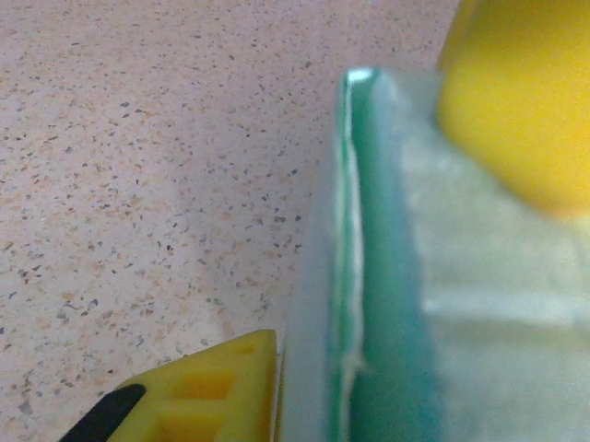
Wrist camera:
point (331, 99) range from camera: 20cm
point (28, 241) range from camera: 13cm
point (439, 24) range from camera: 27cm
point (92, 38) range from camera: 22cm
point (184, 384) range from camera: 7cm
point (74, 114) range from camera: 18cm
